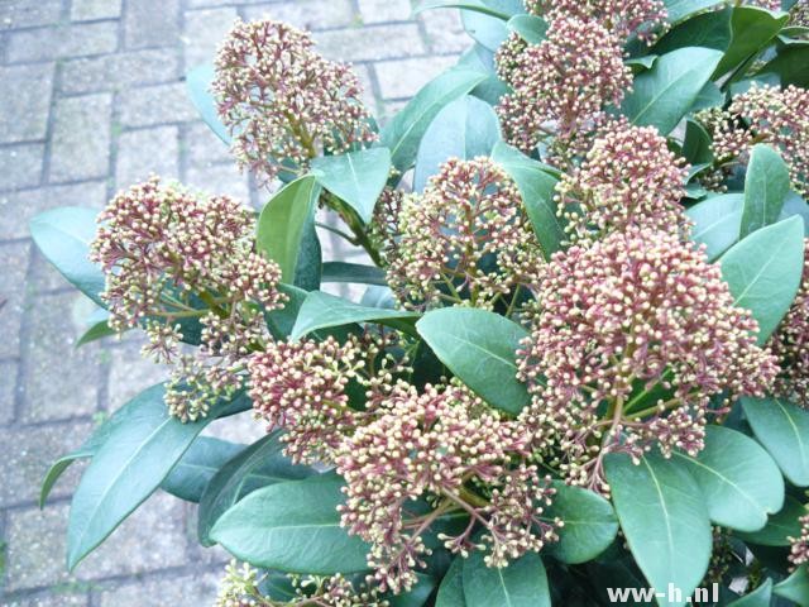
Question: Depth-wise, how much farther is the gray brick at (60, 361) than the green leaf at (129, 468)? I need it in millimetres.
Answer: 925

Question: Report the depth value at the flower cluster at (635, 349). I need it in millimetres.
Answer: 588

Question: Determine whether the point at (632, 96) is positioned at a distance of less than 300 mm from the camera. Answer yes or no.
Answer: no

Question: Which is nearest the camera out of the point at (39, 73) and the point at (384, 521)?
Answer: point at (384, 521)

